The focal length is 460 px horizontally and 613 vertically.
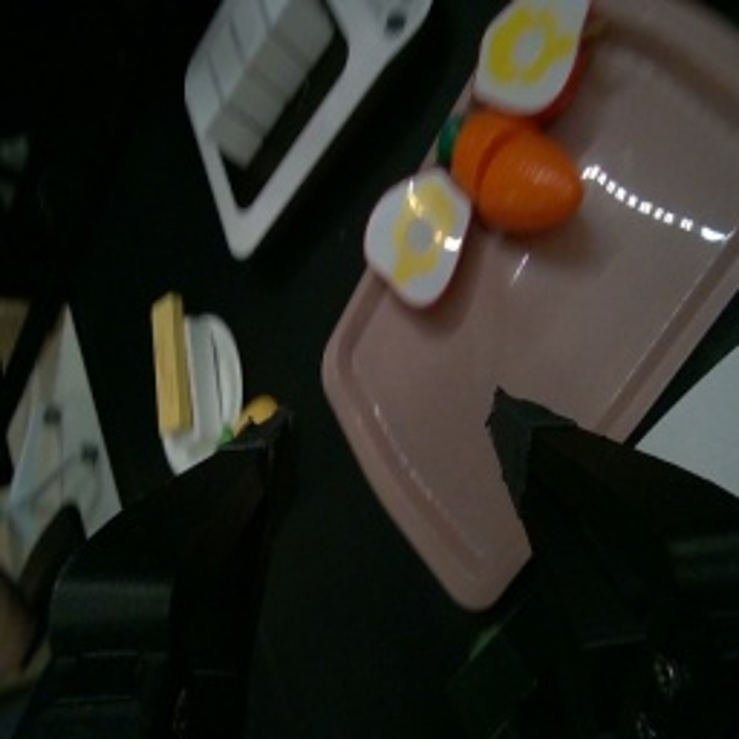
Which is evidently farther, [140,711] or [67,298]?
[67,298]

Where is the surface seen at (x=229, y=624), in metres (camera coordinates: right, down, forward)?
(-0.033, 0.045, 0.105)

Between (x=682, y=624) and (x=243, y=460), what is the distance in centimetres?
8.8

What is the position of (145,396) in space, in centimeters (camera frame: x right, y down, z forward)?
(-20.7, 2.0, 41.3)

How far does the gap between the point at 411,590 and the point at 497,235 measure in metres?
0.150

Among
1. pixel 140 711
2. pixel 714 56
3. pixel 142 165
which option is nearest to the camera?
pixel 140 711

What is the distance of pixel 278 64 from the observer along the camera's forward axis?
27.0cm

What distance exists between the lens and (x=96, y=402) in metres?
0.464

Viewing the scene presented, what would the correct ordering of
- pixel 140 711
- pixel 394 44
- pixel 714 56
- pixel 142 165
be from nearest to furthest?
pixel 140 711
pixel 714 56
pixel 394 44
pixel 142 165

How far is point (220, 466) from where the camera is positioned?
0.344ft

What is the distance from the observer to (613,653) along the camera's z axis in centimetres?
10.0

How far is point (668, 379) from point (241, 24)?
26.8cm

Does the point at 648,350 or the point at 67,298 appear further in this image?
the point at 67,298

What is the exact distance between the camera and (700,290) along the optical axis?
0.605 ft

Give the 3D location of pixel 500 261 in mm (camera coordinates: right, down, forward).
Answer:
(67, -41, 234)

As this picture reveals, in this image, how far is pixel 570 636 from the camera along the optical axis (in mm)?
105

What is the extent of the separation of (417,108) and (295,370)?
0.486 feet

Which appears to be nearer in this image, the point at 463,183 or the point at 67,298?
the point at 463,183

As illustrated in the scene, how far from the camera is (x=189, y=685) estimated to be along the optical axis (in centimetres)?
7.7

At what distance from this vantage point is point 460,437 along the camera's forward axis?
0.780 ft

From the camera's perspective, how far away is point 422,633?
24.1 centimetres

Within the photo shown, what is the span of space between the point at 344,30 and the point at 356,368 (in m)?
0.151

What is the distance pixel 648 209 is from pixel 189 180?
0.364m
